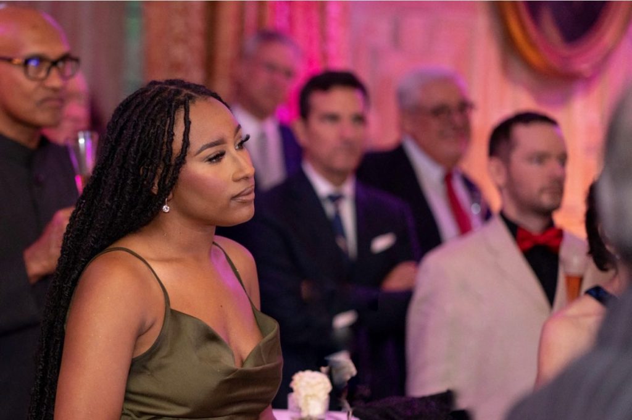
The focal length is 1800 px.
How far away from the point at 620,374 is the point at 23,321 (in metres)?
4.16

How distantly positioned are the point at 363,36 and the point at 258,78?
3006 mm

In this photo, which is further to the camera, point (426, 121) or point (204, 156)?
point (426, 121)

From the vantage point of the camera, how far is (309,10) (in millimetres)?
12645

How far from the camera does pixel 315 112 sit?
8547mm

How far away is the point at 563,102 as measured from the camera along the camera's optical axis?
45.7ft

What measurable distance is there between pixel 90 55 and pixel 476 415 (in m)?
5.53

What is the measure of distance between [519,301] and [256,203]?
4.47 feet

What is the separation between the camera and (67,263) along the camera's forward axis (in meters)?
4.67

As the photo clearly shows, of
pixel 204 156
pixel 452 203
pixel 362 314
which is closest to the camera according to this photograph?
pixel 204 156

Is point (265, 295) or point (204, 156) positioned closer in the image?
point (204, 156)

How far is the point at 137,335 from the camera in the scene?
4277mm

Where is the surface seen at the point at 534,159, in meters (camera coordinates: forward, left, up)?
(7.58, -0.92, 0.21)

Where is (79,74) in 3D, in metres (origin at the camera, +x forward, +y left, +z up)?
(9.44, 1.24, 0.71)

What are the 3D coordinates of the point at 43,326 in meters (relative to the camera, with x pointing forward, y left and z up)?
(4.65, 0.70, -0.30)

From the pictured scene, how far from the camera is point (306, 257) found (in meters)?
7.65

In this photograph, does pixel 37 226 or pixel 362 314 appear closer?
pixel 37 226

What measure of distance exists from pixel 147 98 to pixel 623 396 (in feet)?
9.15

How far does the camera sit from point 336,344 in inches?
292

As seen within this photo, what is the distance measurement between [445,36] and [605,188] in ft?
37.8

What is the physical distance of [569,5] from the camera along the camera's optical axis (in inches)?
527

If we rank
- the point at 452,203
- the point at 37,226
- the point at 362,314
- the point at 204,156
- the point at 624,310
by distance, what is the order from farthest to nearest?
the point at 452,203 > the point at 362,314 > the point at 37,226 > the point at 204,156 > the point at 624,310

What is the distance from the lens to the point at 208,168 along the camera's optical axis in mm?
4567
